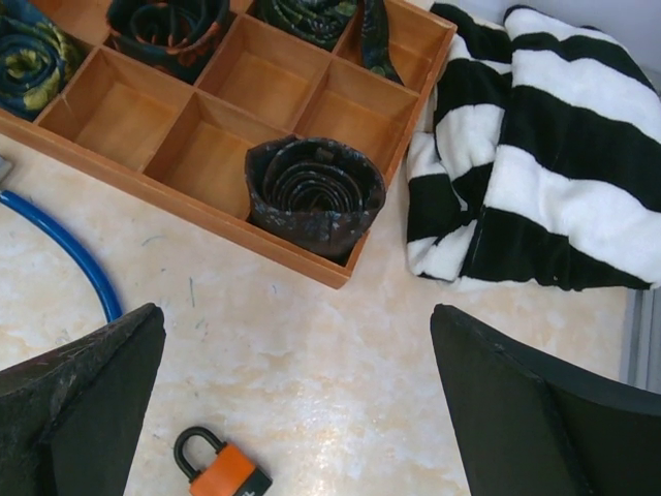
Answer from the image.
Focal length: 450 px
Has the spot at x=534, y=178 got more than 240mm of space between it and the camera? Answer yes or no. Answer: yes
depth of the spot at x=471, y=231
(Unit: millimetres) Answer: 365
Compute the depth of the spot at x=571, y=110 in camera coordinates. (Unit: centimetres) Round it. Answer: 37
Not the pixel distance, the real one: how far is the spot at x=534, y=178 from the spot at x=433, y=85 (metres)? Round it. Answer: 0.14
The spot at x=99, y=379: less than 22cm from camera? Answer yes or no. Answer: yes
